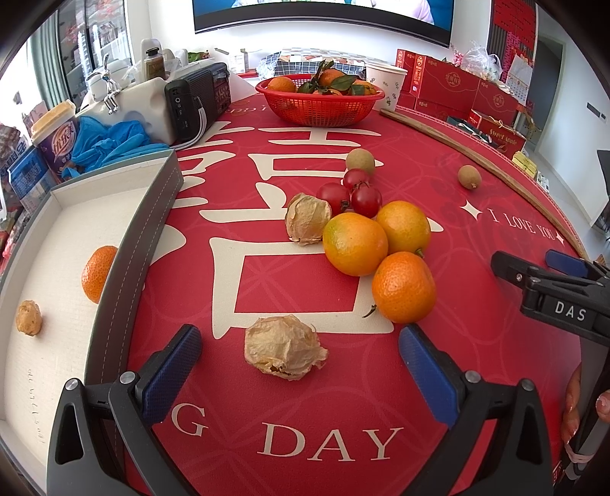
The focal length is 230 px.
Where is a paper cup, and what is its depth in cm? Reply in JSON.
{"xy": [385, 83], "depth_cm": 27.1}
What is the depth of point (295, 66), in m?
1.052
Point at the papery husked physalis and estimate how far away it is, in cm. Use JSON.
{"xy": [284, 351], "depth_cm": 8.6}
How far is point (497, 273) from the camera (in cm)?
12.7
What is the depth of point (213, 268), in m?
0.138
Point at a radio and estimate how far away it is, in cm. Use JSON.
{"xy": [198, 99], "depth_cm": 20.0}
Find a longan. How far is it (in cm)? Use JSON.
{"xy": [360, 161], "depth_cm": 17.5}
